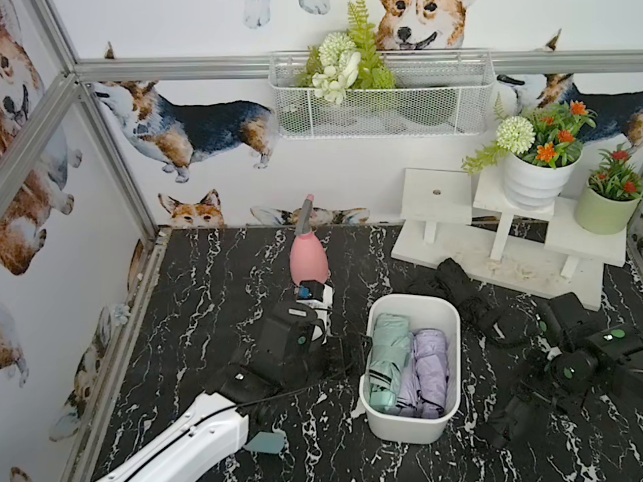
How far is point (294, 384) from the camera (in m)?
0.656
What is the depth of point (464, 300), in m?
1.043
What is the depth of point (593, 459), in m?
0.877
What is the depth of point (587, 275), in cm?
112.5
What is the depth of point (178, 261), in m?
1.184
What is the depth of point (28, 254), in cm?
81.9
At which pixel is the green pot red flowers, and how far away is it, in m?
(607, 200), 0.931 m
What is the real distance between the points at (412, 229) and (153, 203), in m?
0.633
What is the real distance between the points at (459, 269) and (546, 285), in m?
0.199
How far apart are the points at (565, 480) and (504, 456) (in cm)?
10.5
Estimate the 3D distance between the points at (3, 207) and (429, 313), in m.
0.692
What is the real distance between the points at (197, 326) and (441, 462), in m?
0.569
